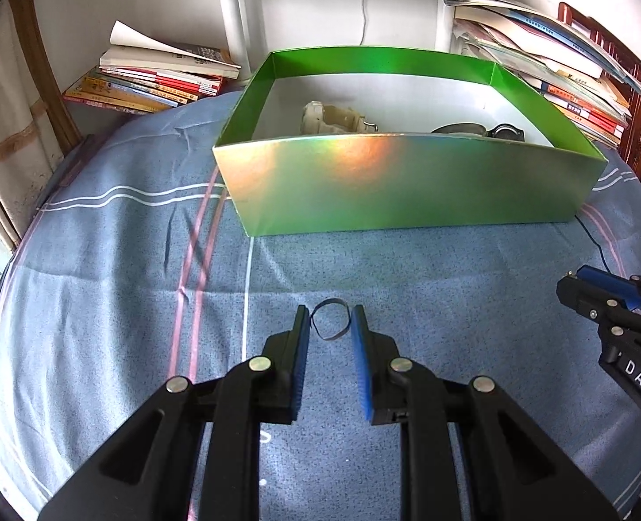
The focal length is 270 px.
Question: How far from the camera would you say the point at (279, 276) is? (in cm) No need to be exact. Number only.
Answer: 16

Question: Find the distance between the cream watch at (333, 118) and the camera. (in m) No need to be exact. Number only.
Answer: 0.23

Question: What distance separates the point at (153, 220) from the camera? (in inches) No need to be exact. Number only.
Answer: 8

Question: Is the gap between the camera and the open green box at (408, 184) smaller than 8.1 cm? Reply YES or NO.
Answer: NO.

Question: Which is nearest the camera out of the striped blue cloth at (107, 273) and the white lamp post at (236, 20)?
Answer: striped blue cloth

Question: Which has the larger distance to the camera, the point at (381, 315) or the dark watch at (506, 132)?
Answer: dark watch at (506, 132)

